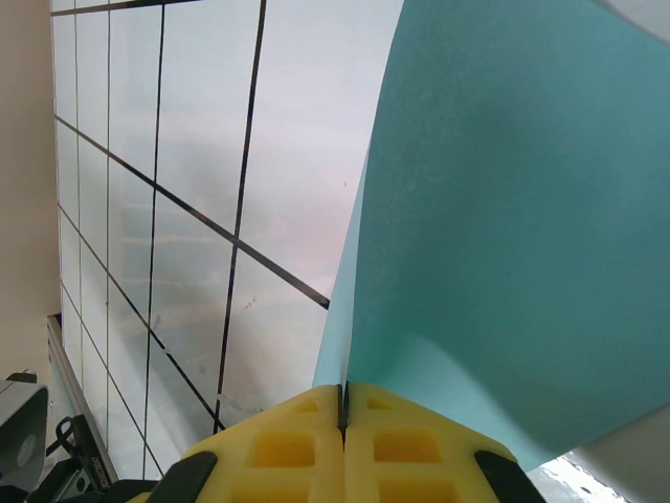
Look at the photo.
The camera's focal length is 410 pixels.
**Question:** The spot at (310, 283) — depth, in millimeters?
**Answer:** Estimated at 149 mm.

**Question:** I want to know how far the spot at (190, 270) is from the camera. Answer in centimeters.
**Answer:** It's 22.4 cm away.

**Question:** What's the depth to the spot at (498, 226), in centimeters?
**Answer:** Approximately 9.3 cm.

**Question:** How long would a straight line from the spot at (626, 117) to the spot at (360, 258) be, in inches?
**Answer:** Somewhere around 2.8 in.

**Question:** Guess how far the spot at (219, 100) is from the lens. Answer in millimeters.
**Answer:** That's 184 mm.

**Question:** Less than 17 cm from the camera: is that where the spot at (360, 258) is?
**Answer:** yes

